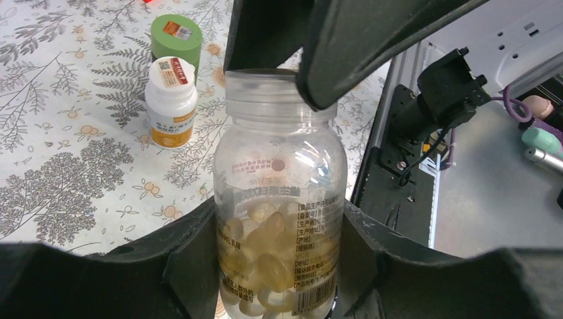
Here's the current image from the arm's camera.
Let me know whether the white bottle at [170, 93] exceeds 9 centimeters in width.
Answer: no
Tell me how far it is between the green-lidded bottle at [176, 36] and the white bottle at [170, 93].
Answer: 6.8 centimeters
